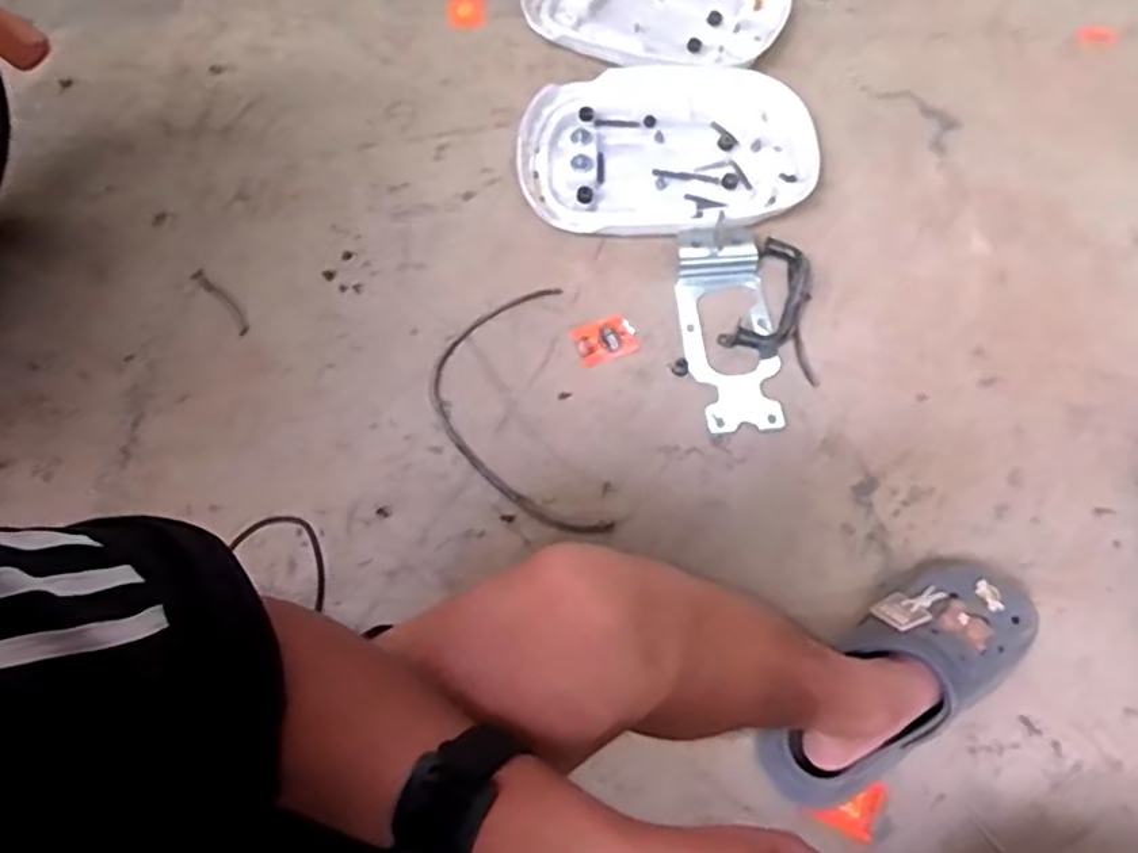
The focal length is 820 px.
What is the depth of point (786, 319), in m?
0.896
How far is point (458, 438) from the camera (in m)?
0.864
